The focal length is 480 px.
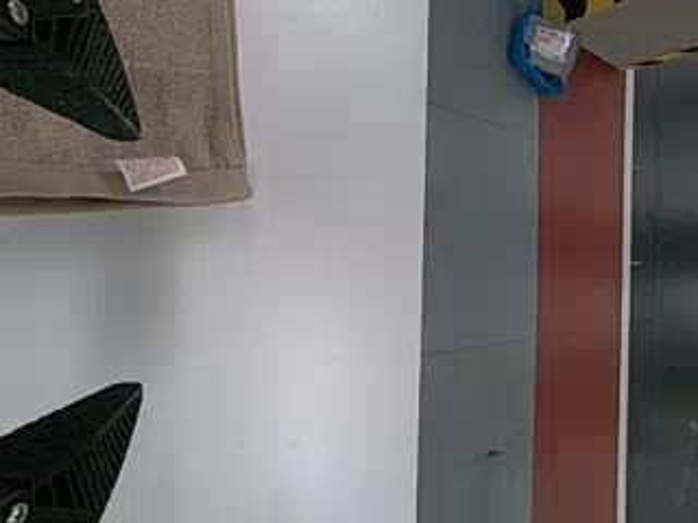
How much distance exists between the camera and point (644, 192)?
275.3 cm

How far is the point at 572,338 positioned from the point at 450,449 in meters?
0.925

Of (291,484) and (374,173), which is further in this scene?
(374,173)

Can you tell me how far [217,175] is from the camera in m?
0.250

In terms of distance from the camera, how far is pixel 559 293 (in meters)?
2.134

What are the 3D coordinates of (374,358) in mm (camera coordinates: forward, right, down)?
(338, 17, 69)

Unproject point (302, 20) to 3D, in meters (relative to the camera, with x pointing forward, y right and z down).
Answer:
(0.298, -0.030, -0.153)

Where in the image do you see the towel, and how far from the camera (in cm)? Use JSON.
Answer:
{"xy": [177, 88], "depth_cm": 23.9}

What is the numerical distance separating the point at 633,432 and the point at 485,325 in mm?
1568

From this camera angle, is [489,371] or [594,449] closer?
[489,371]

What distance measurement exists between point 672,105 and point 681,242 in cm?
87.4

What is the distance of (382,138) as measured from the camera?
0.341 m

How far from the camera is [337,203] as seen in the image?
31.7 centimetres

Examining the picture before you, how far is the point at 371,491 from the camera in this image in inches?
13.26

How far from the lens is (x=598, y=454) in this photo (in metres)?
2.413

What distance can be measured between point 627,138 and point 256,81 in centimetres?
283.7

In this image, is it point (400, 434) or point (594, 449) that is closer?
point (400, 434)

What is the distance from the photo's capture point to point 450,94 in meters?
1.638
